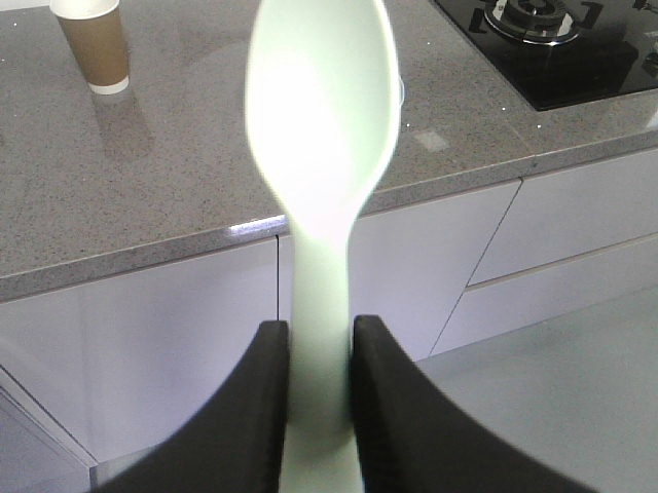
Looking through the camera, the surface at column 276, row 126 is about 14 centimetres away.
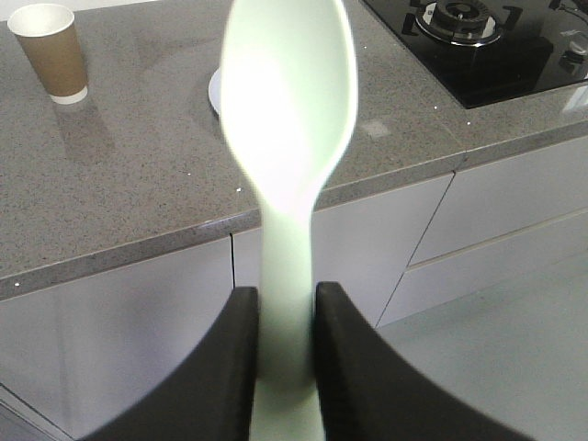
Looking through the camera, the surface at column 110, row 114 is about 72 centimetres away.
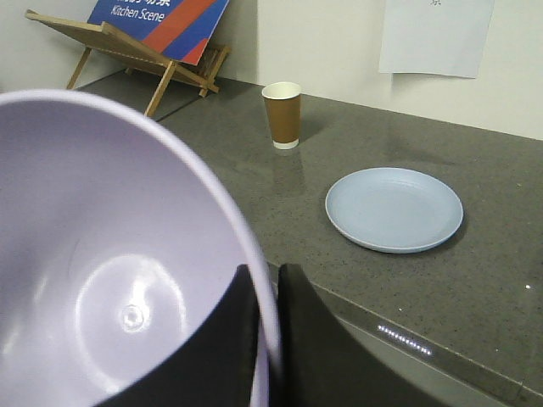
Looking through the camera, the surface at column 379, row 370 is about 7 centimetres away.
